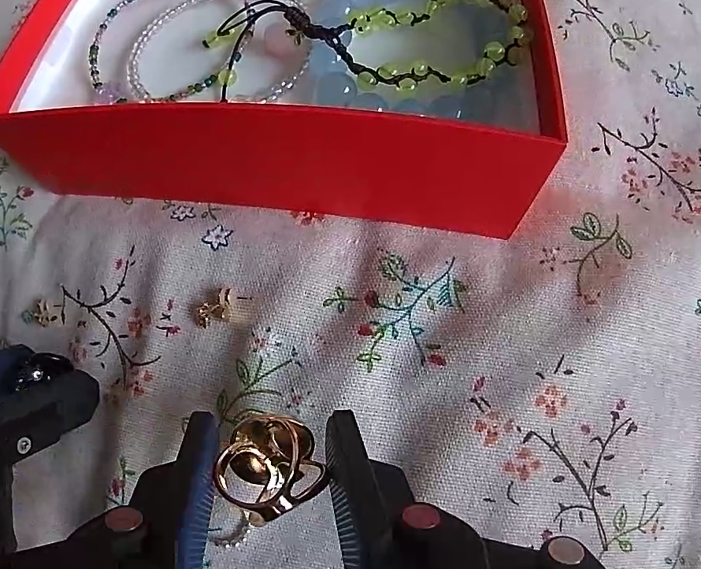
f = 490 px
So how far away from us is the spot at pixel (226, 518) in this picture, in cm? 13.4
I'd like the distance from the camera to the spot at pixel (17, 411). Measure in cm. 10.8
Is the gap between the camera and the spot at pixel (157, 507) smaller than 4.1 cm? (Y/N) N
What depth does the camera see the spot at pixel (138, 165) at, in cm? 14.3
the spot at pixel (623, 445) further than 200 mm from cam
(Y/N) N
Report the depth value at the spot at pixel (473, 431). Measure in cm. 13.4
